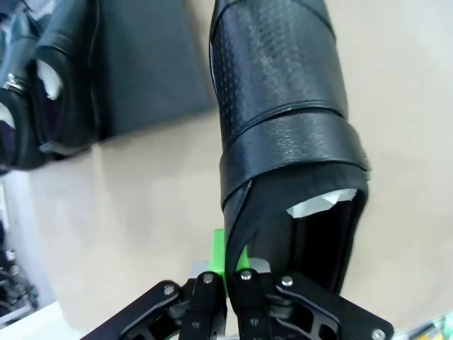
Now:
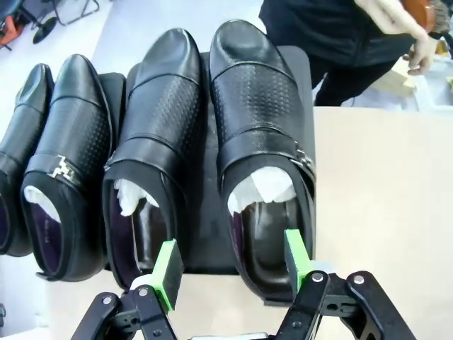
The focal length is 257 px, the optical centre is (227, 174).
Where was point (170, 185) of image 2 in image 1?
[65, 57]
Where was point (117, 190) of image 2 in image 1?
[43, 80]
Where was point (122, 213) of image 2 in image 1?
[48, 97]
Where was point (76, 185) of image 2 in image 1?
[22, 90]
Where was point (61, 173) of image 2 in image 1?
[11, 85]
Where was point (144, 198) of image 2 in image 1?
[65, 84]
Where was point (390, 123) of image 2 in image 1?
out of view
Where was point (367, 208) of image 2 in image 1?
hidden
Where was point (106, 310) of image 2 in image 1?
on the gripper
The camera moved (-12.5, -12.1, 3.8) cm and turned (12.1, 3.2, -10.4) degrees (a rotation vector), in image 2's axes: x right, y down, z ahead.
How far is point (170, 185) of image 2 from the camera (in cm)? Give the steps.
In image 1: (65, 57)
Lens distortion: too large to triangulate
Depth ≈ 20.0 cm
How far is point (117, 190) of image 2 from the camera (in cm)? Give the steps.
In image 1: (43, 80)
Lens distortion: too large to triangulate
Depth ≈ 22.2 cm
